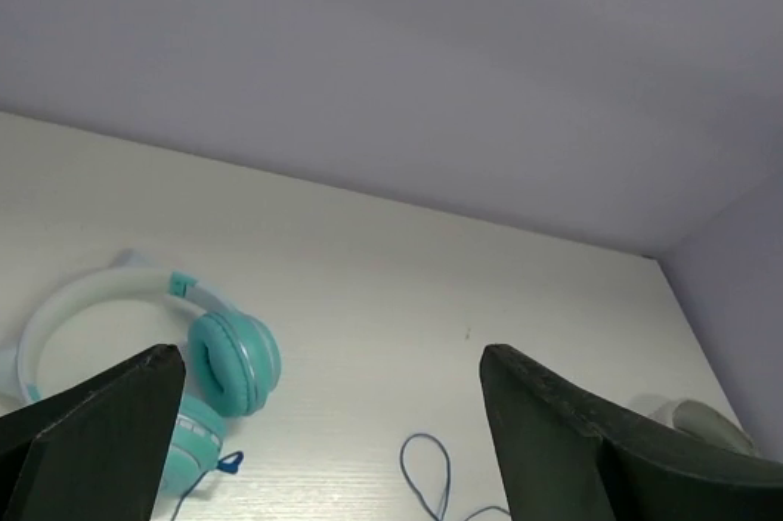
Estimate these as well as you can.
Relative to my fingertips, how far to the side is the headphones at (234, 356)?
0.082 m to the left
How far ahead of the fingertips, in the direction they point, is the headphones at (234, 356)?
0.154 m
